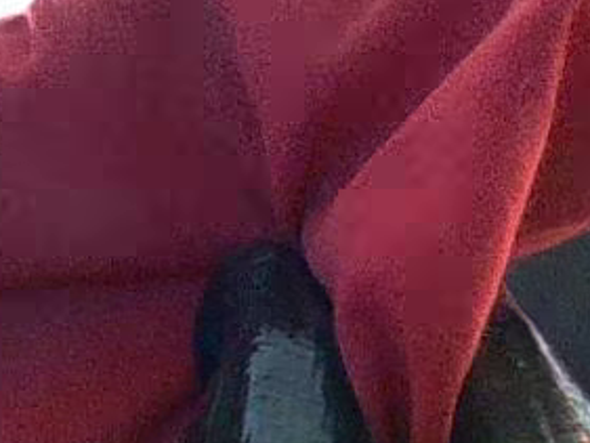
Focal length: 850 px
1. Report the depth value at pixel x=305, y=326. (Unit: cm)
around 6.7 centimetres
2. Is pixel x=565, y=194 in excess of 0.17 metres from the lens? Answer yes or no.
no
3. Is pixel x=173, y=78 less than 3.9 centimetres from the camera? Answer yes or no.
no
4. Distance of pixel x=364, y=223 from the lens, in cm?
around 6.7 centimetres
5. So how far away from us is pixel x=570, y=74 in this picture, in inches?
around 2.8 inches
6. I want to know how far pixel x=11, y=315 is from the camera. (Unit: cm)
around 9.9 centimetres
